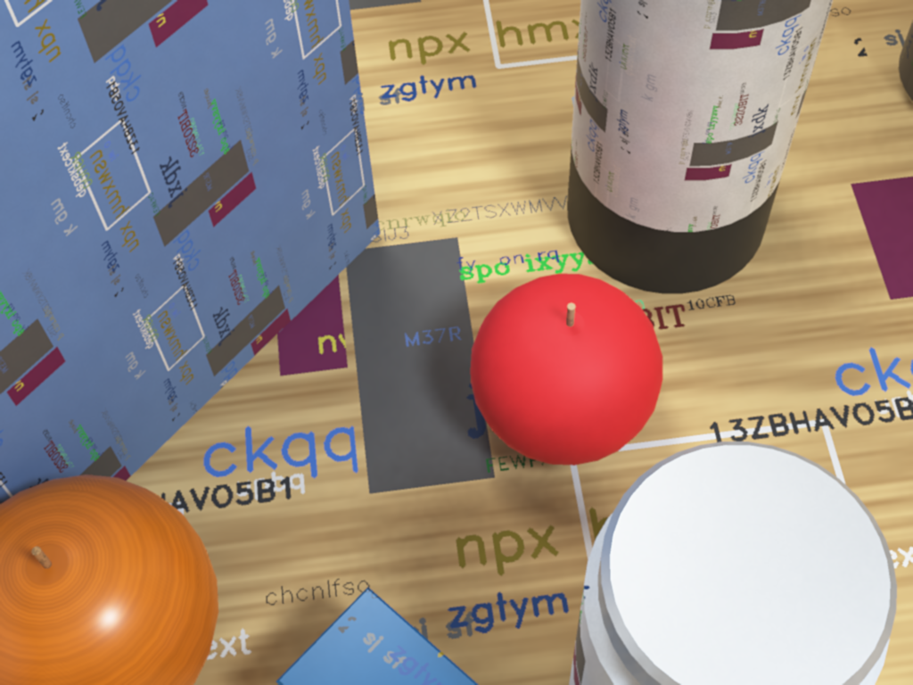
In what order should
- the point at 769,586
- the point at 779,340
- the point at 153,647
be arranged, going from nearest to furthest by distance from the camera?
the point at 769,586, the point at 153,647, the point at 779,340

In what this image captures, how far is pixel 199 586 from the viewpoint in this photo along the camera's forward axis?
1.289 feet

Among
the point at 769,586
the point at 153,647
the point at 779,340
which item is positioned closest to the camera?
the point at 769,586

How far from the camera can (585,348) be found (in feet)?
1.381

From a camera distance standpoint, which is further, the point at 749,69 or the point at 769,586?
the point at 749,69

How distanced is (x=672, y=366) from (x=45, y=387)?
217mm

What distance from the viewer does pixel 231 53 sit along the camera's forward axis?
377mm

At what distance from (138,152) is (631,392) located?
6.58 inches

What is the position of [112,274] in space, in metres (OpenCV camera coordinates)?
(-0.100, -0.020, 0.391)

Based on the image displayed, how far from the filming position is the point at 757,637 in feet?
0.971

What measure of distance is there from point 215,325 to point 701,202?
0.168 metres

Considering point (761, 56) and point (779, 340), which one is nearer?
point (761, 56)

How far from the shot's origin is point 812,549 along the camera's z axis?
1.003 ft

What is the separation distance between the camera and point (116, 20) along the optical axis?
1.091 ft

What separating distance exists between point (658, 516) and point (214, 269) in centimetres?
18.6

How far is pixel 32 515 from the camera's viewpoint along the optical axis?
0.383 meters

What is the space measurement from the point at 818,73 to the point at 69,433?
12.91 inches

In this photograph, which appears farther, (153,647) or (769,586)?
(153,647)

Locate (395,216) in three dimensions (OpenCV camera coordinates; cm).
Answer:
(-2.4, -4.9, 52.0)

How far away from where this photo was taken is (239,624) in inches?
17.29

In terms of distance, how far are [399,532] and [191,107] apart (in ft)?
0.527

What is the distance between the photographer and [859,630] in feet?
0.971

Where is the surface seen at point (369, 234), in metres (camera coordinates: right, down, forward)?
(-0.033, -0.041, 0.508)
